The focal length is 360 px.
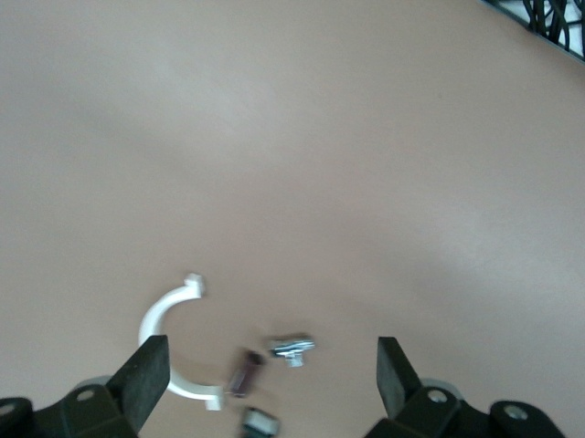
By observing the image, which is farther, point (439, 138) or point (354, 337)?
point (354, 337)

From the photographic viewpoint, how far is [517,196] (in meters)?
0.458

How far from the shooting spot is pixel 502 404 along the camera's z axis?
10.0 cm

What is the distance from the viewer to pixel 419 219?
469 millimetres

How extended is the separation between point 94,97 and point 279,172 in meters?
0.268

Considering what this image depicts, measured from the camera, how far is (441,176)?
46.0cm

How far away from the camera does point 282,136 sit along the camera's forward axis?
464 mm

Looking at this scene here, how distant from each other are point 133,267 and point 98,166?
0.487 feet

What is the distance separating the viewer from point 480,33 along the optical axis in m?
0.434

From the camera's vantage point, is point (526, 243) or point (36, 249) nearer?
point (526, 243)

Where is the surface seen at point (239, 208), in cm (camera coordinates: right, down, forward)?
(-7.6, -2.0, 48.1)

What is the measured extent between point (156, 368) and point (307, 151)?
0.367 metres

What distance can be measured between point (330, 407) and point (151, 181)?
41.1cm

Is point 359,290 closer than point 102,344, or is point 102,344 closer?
point 359,290

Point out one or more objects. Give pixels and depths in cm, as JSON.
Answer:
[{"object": "brown block", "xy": [243, 371], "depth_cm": 48.9}, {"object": "white curved strip", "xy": [152, 317], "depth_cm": 49.3}]

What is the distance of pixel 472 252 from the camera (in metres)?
0.471

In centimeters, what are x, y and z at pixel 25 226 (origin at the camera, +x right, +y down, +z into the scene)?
(-38.6, 0.5, 50.2)

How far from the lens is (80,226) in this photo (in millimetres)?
497
